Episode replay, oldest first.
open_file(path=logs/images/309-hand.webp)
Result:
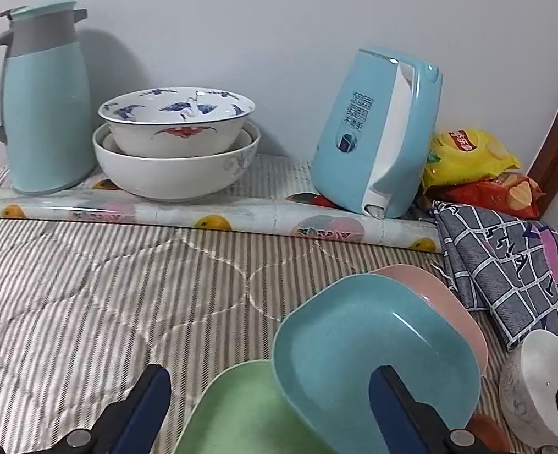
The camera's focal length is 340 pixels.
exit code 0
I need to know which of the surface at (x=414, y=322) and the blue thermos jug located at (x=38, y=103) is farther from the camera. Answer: the blue thermos jug located at (x=38, y=103)
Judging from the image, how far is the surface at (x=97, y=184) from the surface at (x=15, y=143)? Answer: about 128 mm
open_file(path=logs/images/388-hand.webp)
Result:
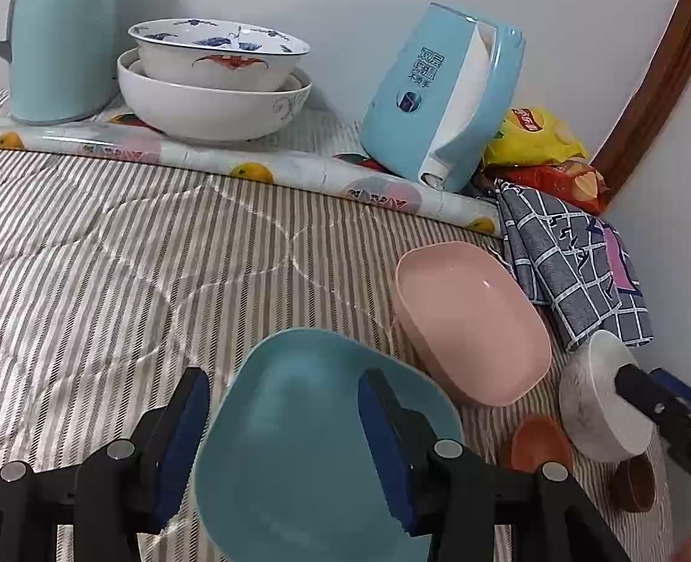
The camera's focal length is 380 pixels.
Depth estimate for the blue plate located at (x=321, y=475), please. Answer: about 187 mm
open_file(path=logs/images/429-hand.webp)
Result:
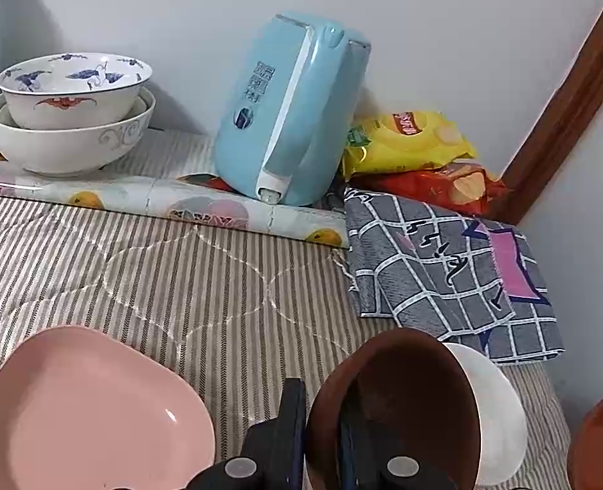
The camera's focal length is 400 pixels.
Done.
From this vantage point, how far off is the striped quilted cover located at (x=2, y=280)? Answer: about 264 mm
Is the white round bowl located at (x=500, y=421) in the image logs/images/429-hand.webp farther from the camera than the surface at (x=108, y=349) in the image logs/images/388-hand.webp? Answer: yes
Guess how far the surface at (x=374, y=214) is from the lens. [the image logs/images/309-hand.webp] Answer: about 380 mm
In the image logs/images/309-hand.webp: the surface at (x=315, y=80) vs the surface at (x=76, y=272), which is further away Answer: the surface at (x=315, y=80)
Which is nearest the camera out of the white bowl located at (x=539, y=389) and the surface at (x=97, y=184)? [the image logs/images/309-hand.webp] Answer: the white bowl located at (x=539, y=389)
